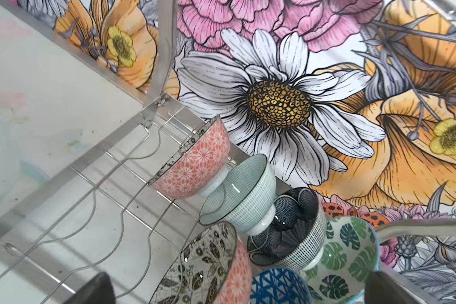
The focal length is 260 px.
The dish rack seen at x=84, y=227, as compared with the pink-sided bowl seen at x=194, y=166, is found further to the left in the image.
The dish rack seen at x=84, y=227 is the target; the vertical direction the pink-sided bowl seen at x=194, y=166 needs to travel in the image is down.
